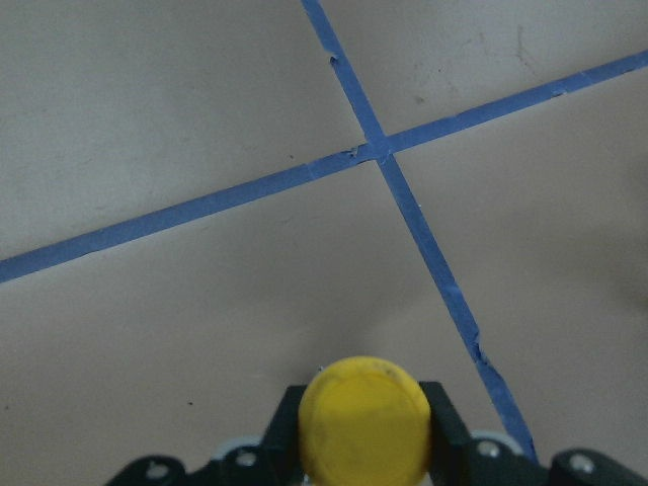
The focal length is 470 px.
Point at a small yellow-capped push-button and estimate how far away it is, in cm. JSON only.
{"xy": [366, 435], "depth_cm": 12.6}
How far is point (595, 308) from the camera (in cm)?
23.0
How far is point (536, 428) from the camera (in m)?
0.211
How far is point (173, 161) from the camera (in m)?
0.233
